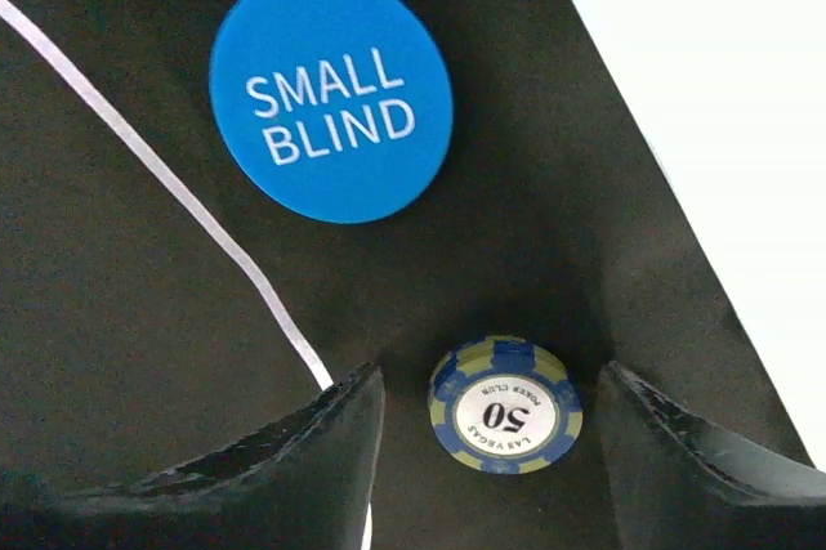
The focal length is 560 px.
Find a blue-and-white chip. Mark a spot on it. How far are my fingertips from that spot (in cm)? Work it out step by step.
Where the fingertips would meet: pixel (489, 376), depth ~ 14.9 cm
Blue-and-white chip: pixel (504, 396), depth ~ 14.3 cm
Ahead = object depth - fingertip depth = 14.3 - 14.9 = -0.6 cm
Right of the fingertips ~ 0.4 cm
Down from the fingertips ~ 0.4 cm
Total distance = sqrt(ahead**2 + right**2 + down**2) = sqrt((-0.6)**2 + 0.4**2 + 0.4**2) = 0.8 cm
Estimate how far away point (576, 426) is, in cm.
14.8
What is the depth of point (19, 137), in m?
0.126
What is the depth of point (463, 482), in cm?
17.2
